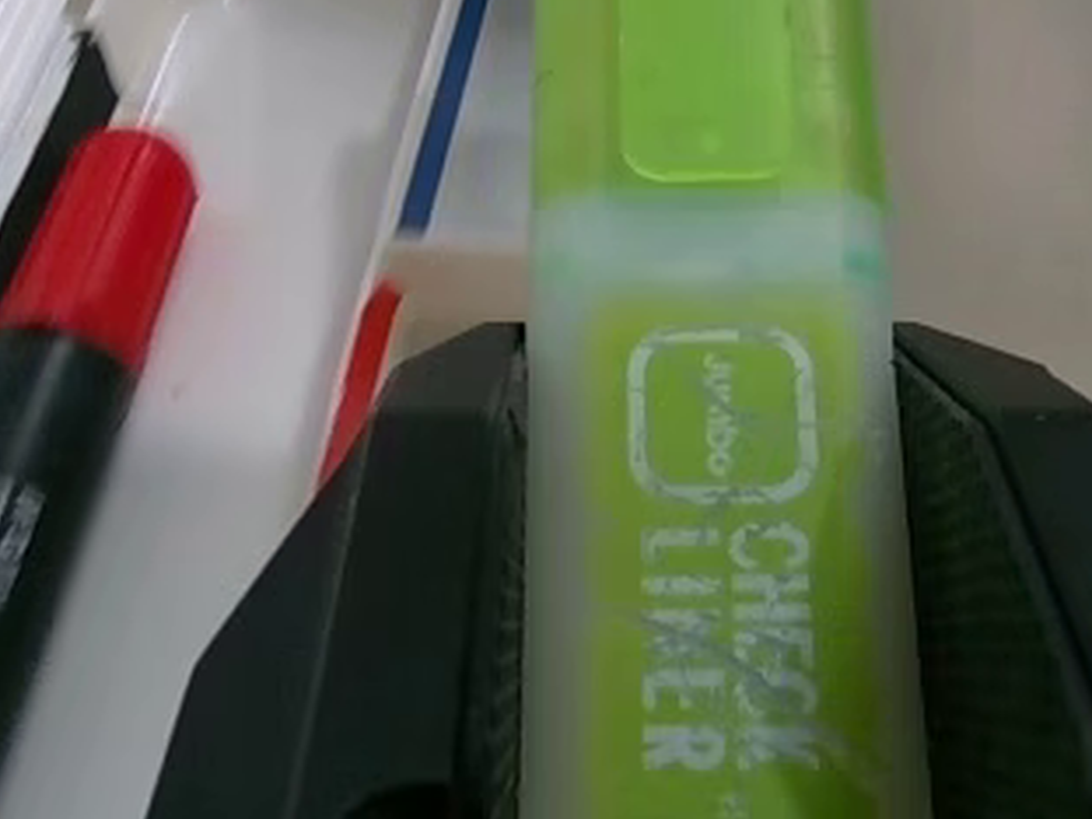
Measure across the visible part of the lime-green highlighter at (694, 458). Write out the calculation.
Physical span ≈ 2.2 cm
Edges: (530, 458), (897, 458)
Span in the image = 897 − 530 = 367 px
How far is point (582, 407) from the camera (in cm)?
8.4
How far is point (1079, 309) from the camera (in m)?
0.16
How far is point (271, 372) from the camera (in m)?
0.17
